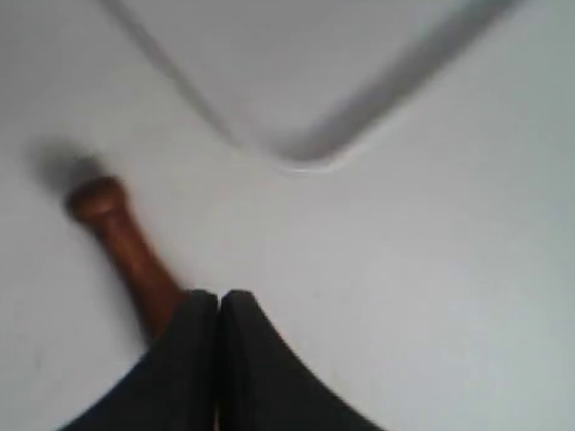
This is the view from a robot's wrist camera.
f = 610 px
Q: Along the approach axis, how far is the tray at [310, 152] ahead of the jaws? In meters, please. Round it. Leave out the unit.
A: 0.14
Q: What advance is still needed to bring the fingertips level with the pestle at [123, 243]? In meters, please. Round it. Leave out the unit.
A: 0.12
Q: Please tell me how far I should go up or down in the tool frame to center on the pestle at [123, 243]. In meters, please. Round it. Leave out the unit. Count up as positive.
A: -0.03
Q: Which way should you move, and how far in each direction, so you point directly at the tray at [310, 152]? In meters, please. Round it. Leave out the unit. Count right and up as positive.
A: [+0.04, +0.00]
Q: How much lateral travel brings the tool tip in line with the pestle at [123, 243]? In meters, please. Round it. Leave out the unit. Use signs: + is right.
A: -0.03
